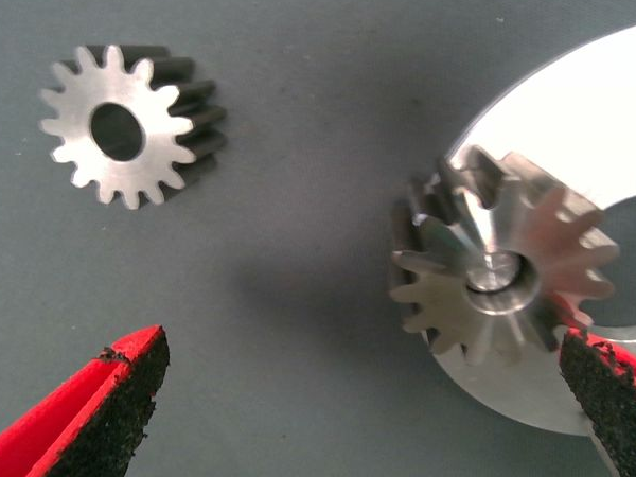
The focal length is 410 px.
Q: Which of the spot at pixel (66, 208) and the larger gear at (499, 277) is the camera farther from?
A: The spot at pixel (66, 208)
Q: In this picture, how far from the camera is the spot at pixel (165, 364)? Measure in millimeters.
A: 97 mm
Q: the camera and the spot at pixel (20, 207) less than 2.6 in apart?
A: Nope
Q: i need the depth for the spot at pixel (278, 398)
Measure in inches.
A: 6.6 in
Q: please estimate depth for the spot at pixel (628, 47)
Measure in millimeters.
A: 93 mm
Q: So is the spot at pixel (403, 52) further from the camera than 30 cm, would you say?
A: Nope
